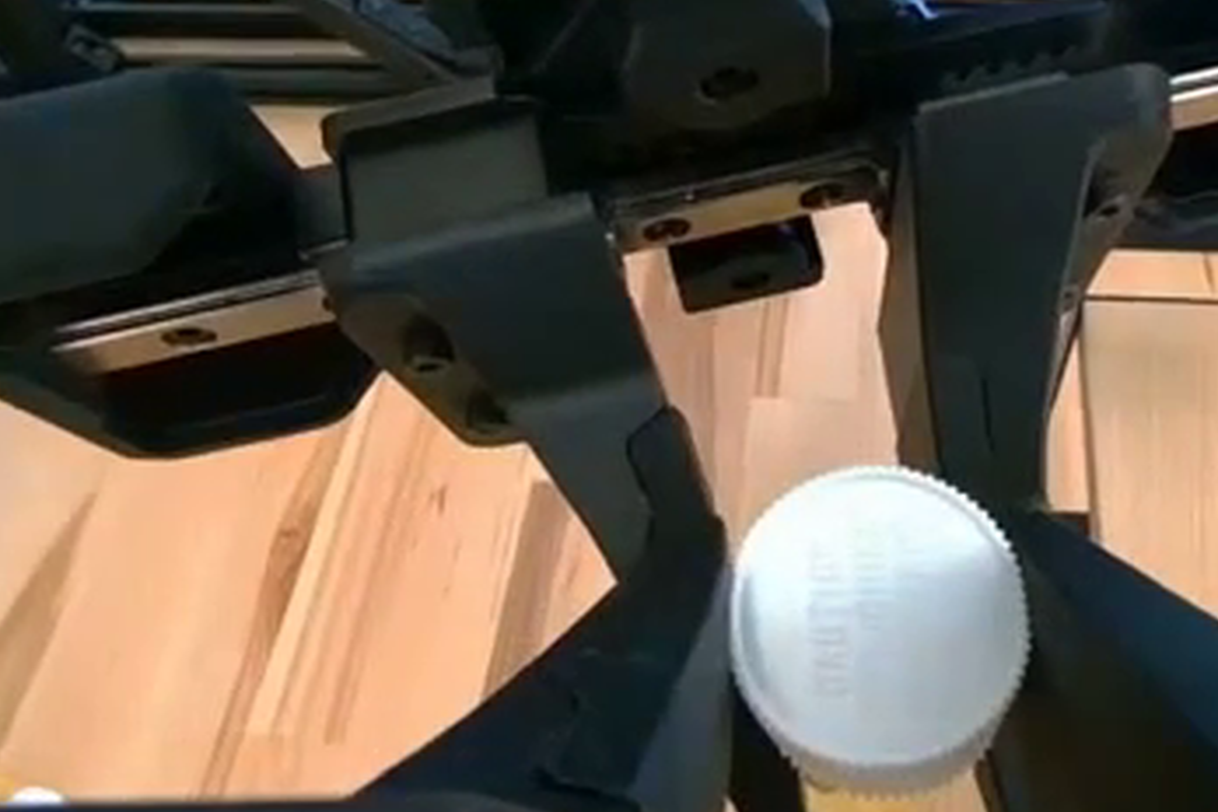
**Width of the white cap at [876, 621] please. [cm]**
~2.5 cm

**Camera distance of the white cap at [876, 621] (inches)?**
~3.7 in

